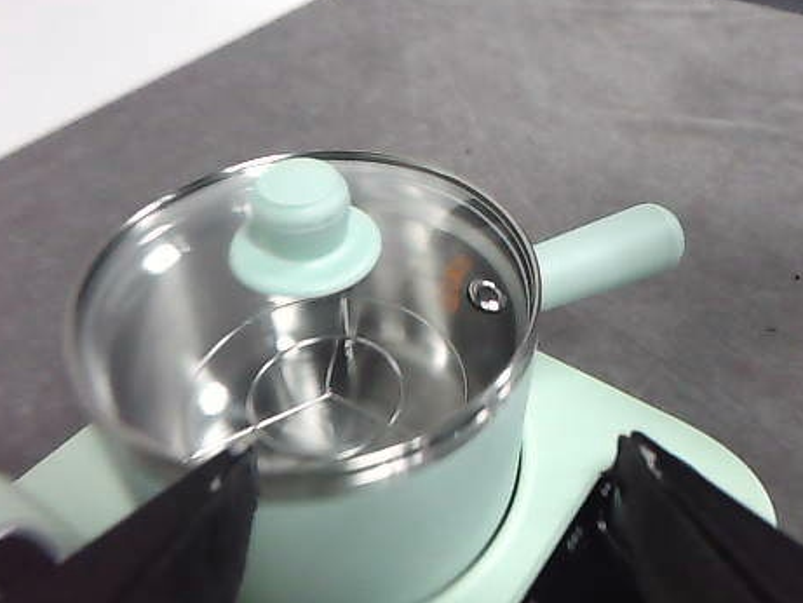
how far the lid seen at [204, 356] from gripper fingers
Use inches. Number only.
8.1
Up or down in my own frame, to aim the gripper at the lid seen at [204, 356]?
down
